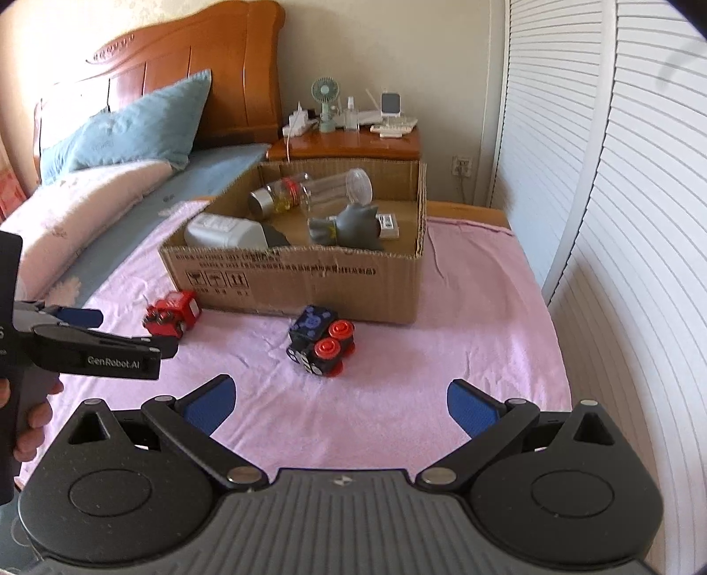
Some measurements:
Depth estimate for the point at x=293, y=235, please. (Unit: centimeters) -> 39.5 centimeters.
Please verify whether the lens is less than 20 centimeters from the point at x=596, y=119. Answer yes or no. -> No.
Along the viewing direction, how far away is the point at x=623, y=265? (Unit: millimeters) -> 347 millimeters.
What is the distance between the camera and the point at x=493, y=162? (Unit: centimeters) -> 115.0 centimeters.
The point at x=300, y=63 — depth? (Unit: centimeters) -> 102.0 centimeters.
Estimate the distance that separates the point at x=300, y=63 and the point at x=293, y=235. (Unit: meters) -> 1.052 meters.
